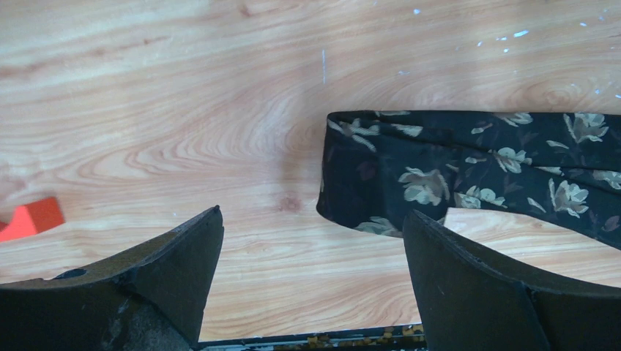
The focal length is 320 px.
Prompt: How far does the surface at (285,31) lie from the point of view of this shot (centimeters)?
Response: 22 centimeters.

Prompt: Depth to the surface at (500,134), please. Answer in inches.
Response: 8 inches.

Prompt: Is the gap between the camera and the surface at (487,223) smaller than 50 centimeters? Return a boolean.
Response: True

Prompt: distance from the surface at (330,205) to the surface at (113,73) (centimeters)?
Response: 19 centimeters.

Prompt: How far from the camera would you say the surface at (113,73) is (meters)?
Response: 0.23 meters.

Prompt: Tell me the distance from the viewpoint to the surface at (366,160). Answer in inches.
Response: 7 inches.

